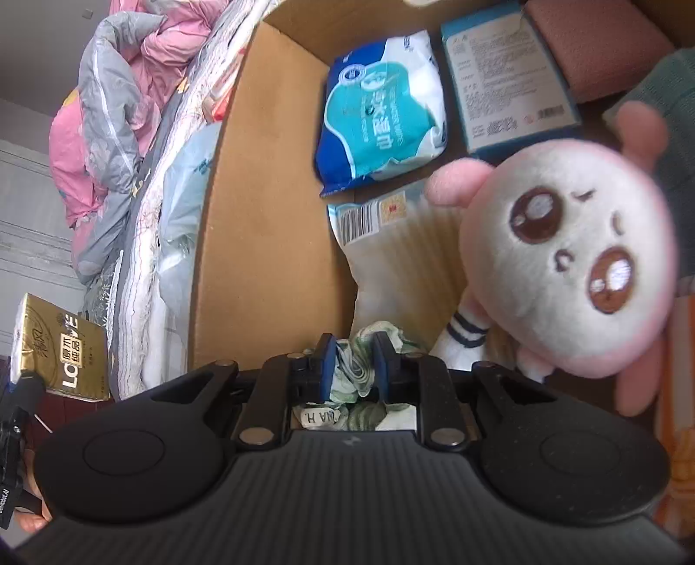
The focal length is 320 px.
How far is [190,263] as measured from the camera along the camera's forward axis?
0.197 meters

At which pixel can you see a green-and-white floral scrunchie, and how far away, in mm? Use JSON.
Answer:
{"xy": [361, 361], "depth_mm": 128}

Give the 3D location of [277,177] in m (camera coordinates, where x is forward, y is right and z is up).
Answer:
(0.191, -0.047, 0.054)

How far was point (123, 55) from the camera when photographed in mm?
692

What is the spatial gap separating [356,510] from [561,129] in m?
0.185

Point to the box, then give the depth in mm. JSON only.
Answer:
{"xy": [256, 217], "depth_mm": 175}

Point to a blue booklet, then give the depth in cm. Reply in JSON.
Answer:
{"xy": [508, 74], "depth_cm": 16.2}

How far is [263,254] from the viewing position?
175 millimetres

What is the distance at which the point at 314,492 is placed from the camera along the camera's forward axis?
4.3 cm

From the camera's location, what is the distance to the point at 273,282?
176 mm

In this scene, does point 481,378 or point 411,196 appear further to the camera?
point 411,196

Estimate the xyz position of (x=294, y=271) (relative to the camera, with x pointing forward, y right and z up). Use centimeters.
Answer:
(18.9, -3.5, -0.3)

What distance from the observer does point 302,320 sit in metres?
0.187

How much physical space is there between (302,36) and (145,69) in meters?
1.032

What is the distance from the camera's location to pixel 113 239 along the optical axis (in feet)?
3.031

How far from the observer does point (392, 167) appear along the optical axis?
0.632 feet

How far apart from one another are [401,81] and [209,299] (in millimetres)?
175

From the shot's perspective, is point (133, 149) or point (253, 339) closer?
point (253, 339)

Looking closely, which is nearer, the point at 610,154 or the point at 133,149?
the point at 610,154

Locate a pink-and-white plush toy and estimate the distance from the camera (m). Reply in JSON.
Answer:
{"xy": [569, 257], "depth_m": 0.083}

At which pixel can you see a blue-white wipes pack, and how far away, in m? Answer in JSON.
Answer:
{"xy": [382, 113], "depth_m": 0.188}

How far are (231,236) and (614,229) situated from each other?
0.547 ft
